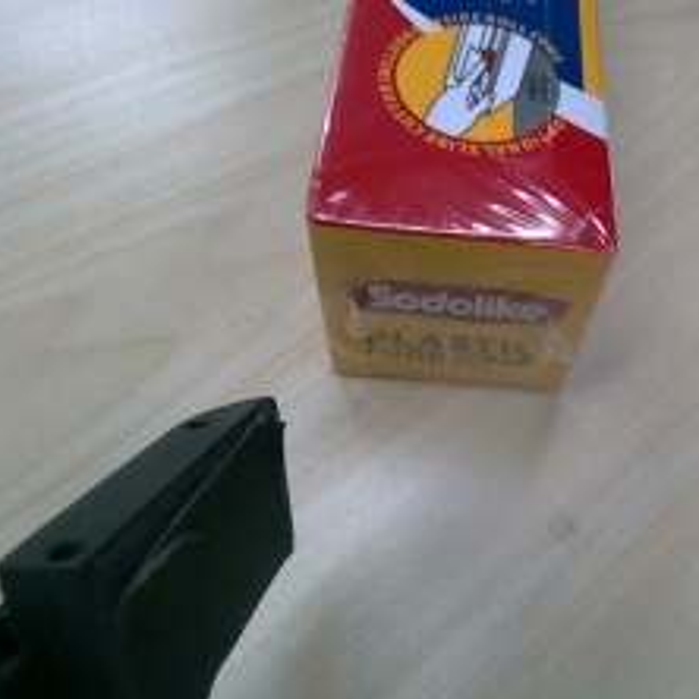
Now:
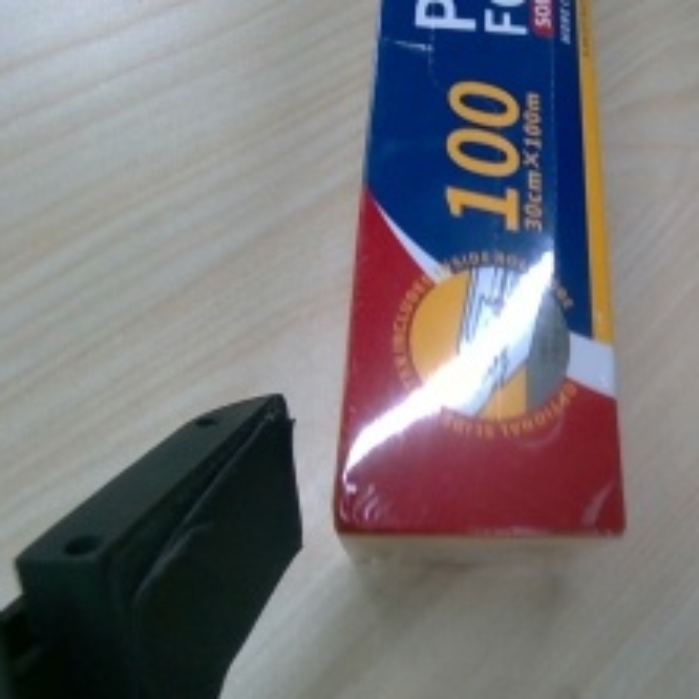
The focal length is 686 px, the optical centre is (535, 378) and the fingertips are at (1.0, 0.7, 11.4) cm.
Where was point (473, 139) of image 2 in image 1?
out of view
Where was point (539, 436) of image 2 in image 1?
[526, 158]
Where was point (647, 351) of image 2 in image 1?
[649, 211]
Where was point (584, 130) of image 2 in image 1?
out of view
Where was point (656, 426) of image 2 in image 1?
[659, 278]
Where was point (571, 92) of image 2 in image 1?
out of view
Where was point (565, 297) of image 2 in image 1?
[555, 53]
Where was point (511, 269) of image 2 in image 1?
[501, 27]
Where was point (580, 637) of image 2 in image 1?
[577, 467]
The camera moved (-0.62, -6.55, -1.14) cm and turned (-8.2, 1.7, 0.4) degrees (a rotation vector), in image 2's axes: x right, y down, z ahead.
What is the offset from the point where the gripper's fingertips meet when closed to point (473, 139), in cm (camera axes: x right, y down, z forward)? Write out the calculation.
Same point in image 1: out of view, so can't triangulate
Estimated depth: about 14.1 cm
Right of the camera = (x - centre x) * depth / focal length = (473 - 535) * 14.1 / 686 = -1.3 cm
Down from the camera = (y - centre y) * depth / focal length = (139 - 378) * 14.1 / 686 = -4.9 cm
Offset = (right, down, depth) - fingertips = (-1.3, -4.9, 14.1) - (1.0, 0.7, 11.4) = (-2.3, -5.6, 2.7) cm
Between the fingers? no
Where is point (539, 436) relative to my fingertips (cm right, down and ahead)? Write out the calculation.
Same point in image 1: (526, 158)
Lens distortion: small
Without the rotation = (526, 158) rotated by (8.2, -1.7, -0.4) degrees = (502, 44)
Disparity in y = 44 - 436 = -392 px
Pixels from centre = 44 - 378 = -334 px
Depth = (focal length * move down - pixels from centre * move ahead) / disparity = (686 * (-6.55) - (-334) * (-1.14)) / (-392) = (-4493.3 - 380.76) / (-392) = -4874.06 / (-392) = 12.4 cm
Right of the camera = (x - centre x) * depth / focal length = (539 - 535) * 12.4 / 686 = 0.1 cm
Down from the camera = (y - centre y) * depth / focal length = (436 - 378) * 12.4 / 686 = 1.0 cm
Offset = (right, down, depth) - fingertips = (0.1, 1.0, 12.4) - (1.0, 0.7, 11.4) = (-0.9, 0.3, 1.0) cm
Between the fingers? maybe
